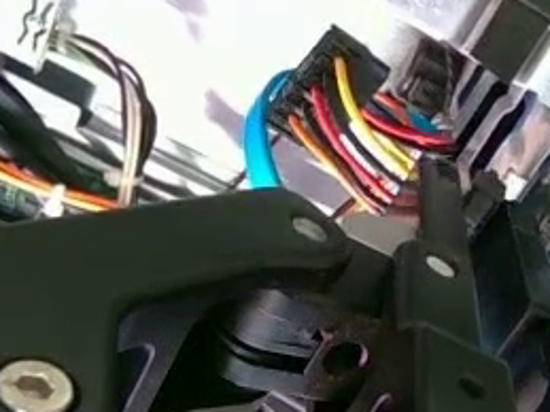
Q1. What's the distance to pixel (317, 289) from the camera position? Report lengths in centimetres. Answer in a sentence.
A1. It's 11.0cm away.

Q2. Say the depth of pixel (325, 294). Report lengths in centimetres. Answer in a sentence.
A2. The depth is 11.1cm.

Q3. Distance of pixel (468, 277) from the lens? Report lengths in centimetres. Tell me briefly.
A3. Maybe 11.8cm.

